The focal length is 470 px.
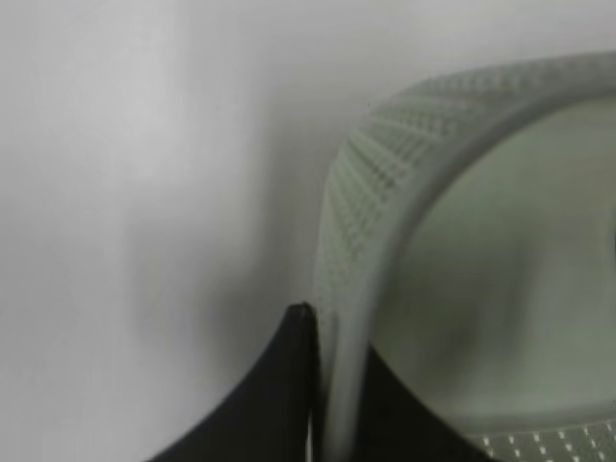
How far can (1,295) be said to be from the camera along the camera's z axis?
17.8cm

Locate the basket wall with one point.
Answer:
[372,192]

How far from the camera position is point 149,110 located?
0.555ft

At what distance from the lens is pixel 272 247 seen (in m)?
0.189

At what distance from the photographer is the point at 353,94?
7.06 inches

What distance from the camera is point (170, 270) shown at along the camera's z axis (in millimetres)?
185

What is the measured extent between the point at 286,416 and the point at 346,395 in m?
0.011

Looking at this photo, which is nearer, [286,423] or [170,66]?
[286,423]

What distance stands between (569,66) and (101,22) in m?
0.167

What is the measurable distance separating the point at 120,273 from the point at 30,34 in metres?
0.088

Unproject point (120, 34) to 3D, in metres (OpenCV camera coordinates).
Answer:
(-0.064, -0.062, 0.162)

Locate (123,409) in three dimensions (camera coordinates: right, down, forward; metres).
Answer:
(-0.078, 0.080, 0.198)

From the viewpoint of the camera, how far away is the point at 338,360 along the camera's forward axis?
90mm

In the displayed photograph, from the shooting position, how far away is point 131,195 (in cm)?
17.6

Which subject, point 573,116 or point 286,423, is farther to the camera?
point 573,116

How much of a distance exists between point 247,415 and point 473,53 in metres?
0.161

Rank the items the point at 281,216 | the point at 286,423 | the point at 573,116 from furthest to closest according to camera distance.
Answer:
the point at 281,216 > the point at 573,116 > the point at 286,423

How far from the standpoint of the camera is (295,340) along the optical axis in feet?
0.319
